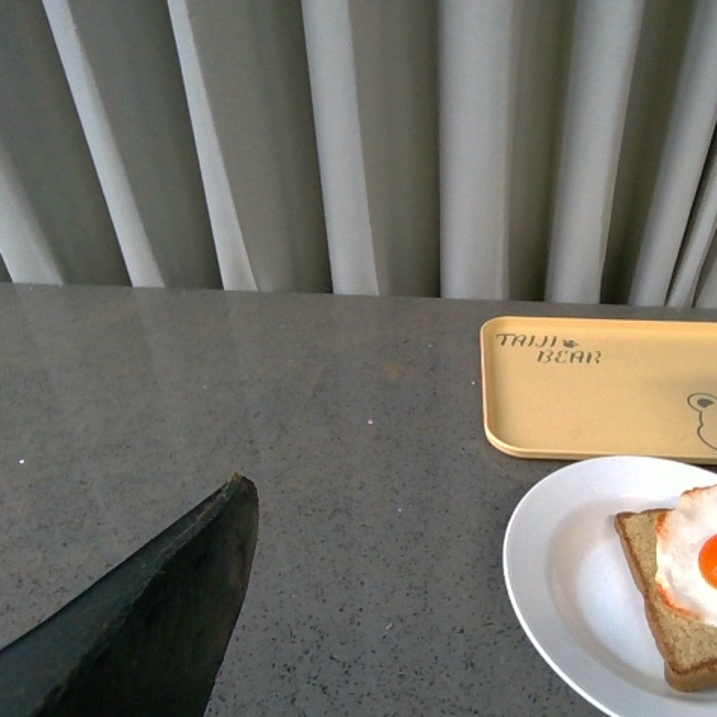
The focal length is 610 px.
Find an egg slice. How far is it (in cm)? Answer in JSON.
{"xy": [705, 581], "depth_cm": 32.4}
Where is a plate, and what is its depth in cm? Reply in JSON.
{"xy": [578, 604], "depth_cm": 36.7}
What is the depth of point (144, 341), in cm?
64.5
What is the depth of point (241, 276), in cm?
72.5
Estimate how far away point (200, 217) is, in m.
0.717
